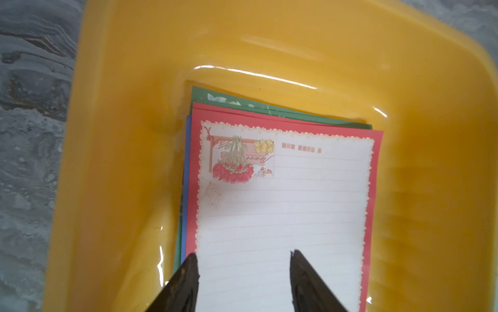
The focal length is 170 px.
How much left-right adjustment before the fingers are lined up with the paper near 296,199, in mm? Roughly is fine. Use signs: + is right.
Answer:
44
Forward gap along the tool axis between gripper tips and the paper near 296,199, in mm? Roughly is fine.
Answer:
54
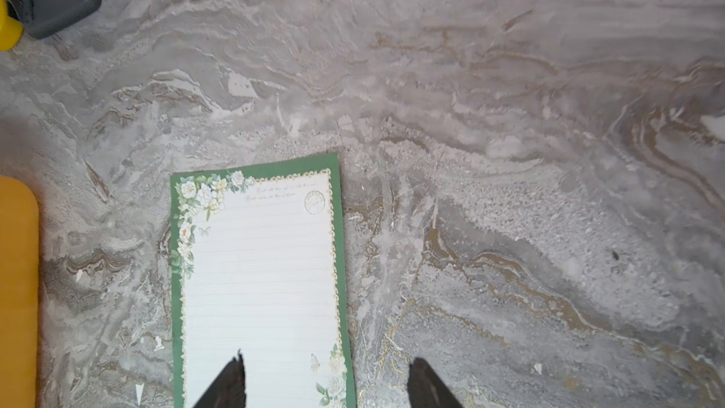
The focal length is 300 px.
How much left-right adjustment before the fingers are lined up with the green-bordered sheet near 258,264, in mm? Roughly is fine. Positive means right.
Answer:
-65
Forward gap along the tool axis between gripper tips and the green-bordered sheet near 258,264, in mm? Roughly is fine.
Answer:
154
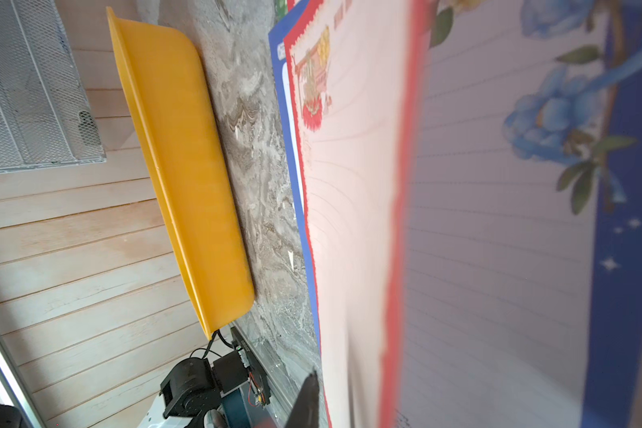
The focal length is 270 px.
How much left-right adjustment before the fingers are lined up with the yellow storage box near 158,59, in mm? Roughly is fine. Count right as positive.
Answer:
-174
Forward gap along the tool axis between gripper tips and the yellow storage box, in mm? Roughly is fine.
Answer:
239
